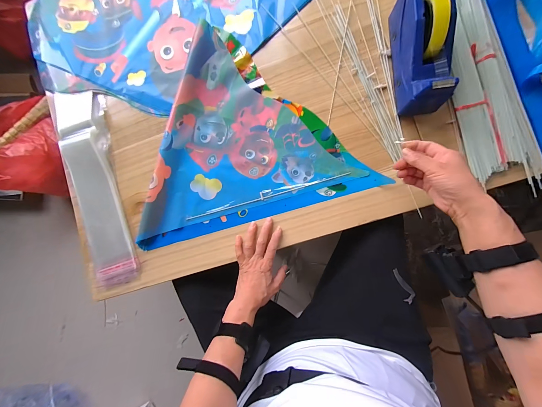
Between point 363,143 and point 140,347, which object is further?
point 140,347

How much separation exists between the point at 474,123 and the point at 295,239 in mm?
395

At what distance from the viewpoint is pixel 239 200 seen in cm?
51.4

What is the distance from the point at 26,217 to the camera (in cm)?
133.3

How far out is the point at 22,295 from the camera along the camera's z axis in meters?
1.314

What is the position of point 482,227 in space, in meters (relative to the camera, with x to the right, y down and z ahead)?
(0.264, 0.030, 0.294)

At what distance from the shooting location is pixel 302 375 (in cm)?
36.5

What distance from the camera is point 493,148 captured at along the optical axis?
425 millimetres

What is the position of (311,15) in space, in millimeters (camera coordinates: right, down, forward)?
(86, -394, 495)

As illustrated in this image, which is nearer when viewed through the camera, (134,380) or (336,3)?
(336,3)

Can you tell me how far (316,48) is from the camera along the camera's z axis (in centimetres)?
49.4

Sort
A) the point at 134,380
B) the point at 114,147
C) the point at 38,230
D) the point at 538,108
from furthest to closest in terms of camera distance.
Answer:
the point at 38,230
the point at 134,380
the point at 114,147
the point at 538,108

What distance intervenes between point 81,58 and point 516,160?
0.921 meters

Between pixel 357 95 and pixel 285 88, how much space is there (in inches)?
5.91

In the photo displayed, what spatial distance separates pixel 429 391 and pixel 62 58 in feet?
3.405

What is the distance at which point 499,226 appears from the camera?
287 mm

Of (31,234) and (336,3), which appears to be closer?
(336,3)

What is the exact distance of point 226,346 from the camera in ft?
1.218

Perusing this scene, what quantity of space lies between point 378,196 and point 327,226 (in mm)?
116

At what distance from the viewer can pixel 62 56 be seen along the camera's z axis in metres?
0.576

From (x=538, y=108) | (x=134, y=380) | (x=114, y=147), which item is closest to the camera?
(x=538, y=108)

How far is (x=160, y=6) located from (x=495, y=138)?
0.741m

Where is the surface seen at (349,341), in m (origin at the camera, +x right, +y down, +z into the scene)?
(0.139, 0.243, 0.416)
